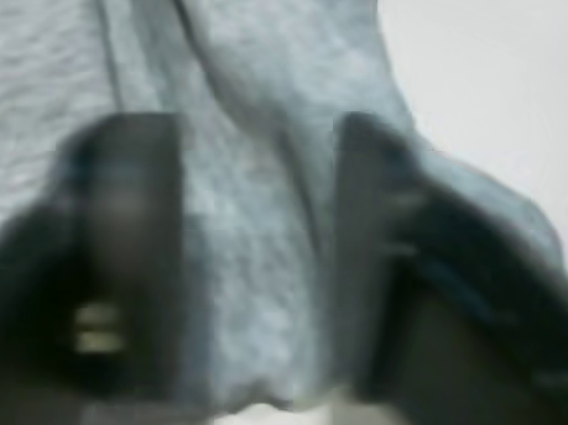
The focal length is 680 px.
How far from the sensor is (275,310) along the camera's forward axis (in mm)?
139

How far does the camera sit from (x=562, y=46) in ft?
0.614

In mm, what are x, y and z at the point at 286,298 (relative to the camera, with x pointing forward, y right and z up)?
(139, 1, -18)

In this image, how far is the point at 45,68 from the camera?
0.532ft

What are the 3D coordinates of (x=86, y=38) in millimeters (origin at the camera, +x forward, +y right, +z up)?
(164, -48, 42)

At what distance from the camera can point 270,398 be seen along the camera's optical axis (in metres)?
0.146

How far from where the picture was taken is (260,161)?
146 millimetres

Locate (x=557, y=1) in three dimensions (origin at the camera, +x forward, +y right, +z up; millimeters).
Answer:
(191, 78, 60)

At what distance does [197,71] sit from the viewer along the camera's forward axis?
0.153 metres

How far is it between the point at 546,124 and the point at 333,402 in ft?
0.304

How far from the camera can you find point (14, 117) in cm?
15.9

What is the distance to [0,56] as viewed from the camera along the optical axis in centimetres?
16.3

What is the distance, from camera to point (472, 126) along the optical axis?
17.7 cm
